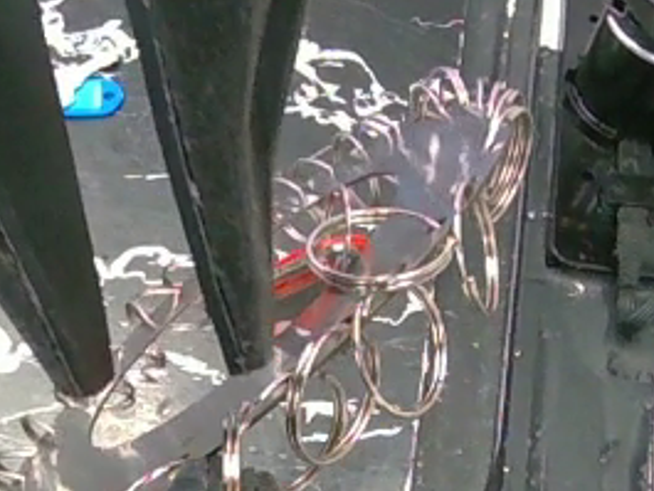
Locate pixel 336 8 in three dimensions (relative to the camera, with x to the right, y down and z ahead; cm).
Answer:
(0.4, -12.2, 52.5)

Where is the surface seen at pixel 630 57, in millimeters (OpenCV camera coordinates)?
(131, -80, 446)

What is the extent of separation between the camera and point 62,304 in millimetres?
122

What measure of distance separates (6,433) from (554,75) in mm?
323

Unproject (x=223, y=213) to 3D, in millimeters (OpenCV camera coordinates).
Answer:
(-12, -4, 112)

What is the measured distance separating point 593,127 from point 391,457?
194 mm

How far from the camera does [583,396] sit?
0.420 meters

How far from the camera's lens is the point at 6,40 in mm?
120

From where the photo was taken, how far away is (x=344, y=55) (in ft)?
1.667

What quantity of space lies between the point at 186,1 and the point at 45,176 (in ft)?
0.130

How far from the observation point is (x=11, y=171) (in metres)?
0.112

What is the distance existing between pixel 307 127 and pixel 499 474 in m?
0.191

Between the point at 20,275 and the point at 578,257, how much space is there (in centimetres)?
37.0

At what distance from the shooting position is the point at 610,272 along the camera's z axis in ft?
1.485

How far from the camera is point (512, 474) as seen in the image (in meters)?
0.400

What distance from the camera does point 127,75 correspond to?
49.0 cm

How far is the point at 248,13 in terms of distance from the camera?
3.85 inches

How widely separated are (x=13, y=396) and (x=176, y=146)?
31.7 centimetres
